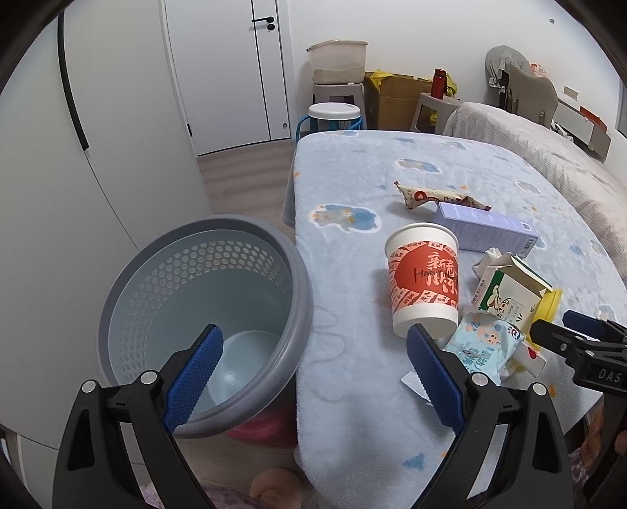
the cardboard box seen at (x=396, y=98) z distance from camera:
116.7 centimeters
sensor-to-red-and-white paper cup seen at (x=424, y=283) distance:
16.4 centimeters
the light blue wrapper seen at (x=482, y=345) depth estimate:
15.0 centimeters
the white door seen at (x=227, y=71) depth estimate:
119.2 centimeters
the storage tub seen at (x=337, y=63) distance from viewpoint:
104.9 centimeters
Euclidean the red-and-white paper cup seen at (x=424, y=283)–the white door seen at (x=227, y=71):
186.5 centimeters
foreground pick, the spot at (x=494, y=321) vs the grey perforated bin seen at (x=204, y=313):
the spot at (x=494, y=321)
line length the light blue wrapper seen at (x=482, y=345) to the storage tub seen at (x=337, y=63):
156.3 centimeters
